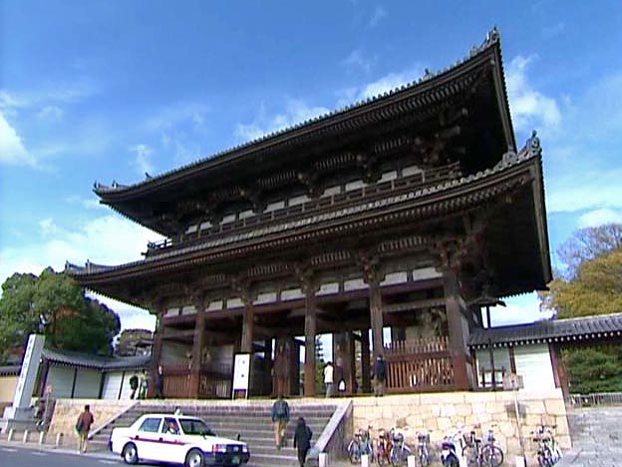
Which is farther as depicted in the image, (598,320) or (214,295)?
(214,295)

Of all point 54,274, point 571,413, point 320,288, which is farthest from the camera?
point 54,274

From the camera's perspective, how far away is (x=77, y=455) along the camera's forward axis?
507 inches

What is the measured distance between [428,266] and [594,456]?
6497 mm

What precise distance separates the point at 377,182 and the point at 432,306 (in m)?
5.19

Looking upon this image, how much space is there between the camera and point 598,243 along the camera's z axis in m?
40.6

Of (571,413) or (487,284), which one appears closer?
(571,413)

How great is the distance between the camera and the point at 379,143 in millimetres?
16734

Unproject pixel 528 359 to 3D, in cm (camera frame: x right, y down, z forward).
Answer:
(655, 379, 1399)

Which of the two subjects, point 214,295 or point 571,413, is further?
point 214,295

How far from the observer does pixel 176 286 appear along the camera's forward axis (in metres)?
19.3

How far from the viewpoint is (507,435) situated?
1082 centimetres

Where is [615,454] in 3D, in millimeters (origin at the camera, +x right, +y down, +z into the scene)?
(6161, 4467, 9406)

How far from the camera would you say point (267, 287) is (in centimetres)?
1738

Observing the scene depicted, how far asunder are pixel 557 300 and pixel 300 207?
26.7m

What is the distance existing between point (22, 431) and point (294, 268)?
48.0 feet

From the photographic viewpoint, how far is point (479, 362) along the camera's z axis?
564 inches

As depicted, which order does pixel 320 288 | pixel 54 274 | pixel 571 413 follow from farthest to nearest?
pixel 54 274 → pixel 320 288 → pixel 571 413

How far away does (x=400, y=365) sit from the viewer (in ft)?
45.1

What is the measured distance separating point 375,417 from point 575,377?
863 inches

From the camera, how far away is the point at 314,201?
18.2m

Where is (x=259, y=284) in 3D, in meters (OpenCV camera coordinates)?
(-1.94, 1.94, 17.58)

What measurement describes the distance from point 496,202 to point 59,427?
18119mm
